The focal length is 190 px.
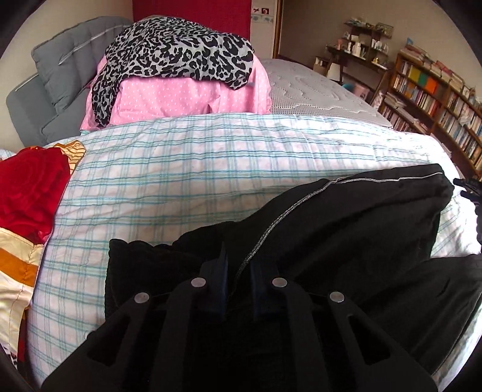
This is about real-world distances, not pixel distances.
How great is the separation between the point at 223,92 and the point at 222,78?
0.252 ft

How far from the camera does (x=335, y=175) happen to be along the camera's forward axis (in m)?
0.289

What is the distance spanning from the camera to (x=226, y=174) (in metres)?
0.262

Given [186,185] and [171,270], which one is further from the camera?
[186,185]

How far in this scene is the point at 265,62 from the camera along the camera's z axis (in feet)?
5.452

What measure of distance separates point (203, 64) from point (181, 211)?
0.551 m

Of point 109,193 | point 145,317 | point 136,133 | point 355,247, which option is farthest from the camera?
point 136,133

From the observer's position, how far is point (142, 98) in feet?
1.692

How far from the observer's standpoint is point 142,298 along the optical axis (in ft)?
0.201

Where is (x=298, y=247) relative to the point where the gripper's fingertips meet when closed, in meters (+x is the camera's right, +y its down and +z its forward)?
(0.048, 0.005, 0.010)

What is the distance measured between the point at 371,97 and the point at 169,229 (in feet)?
9.281

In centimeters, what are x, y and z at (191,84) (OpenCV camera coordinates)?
(-16.9, -39.9, 54.6)

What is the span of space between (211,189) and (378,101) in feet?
8.915

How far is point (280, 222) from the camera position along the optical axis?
0.151 metres

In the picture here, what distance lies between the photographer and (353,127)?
13.71 inches

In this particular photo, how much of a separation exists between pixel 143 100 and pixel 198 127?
40.5 centimetres

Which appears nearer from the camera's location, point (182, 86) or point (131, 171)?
point (131, 171)

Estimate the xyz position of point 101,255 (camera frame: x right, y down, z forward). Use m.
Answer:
(-0.165, 0.068, 0.169)

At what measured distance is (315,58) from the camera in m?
2.777

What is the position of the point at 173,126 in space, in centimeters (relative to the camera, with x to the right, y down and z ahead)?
(-12.0, -13.0, 30.3)

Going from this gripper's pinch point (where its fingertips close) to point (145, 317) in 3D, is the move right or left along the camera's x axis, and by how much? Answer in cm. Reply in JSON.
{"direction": "left", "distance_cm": 3.5}

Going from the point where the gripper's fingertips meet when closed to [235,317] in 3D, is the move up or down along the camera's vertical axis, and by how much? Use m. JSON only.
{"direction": "down", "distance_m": 0.049}

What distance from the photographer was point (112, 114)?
19.32 inches

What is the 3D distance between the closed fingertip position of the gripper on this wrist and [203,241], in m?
0.030

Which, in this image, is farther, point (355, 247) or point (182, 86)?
point (182, 86)

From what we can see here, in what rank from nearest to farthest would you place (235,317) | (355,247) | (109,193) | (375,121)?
(235,317) < (355,247) < (109,193) < (375,121)

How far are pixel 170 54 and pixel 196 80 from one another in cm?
14.6
